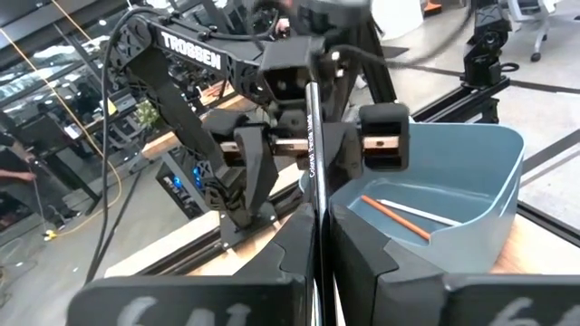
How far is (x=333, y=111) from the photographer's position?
269mm

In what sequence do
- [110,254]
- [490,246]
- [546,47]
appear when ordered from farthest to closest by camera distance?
[110,254] > [546,47] > [490,246]

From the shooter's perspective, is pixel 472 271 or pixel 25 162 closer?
pixel 472 271

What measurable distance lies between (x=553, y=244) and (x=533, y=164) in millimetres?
1565

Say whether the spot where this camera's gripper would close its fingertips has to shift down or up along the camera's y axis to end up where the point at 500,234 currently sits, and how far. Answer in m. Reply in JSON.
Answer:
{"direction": "down", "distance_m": 0.059}

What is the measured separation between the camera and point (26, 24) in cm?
330.5

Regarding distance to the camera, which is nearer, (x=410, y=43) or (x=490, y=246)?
(x=490, y=246)

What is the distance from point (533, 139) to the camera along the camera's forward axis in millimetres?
1699

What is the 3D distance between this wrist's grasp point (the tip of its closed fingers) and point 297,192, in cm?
52.4

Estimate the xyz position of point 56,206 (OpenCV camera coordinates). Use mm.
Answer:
(-3083, 528, 3782)

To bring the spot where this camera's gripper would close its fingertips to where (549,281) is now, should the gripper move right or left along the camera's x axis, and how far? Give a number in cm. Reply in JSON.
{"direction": "right", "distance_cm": 2.0}

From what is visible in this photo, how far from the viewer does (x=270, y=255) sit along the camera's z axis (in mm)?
67

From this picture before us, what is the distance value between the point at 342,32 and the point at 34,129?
445.7 centimetres

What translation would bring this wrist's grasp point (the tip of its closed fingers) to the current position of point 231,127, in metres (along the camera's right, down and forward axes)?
(-0.068, -0.055, 0.168)

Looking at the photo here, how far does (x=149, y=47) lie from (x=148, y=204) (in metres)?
3.379

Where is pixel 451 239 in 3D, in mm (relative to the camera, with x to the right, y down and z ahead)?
(160, 75, 294)

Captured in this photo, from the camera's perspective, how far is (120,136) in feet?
12.809

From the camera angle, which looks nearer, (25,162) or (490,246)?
(490,246)

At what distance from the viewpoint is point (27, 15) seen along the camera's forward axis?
10.744 ft

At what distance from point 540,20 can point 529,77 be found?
0.715 m

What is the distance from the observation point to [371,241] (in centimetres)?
7.3

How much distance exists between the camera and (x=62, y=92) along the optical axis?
140.82 inches

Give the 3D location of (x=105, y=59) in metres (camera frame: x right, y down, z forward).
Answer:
(-0.276, -0.157, 0.427)

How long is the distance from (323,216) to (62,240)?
15.665ft

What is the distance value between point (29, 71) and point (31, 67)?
0.196 ft

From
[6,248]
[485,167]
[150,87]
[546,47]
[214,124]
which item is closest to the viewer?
[214,124]

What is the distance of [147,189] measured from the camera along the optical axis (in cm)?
376.9
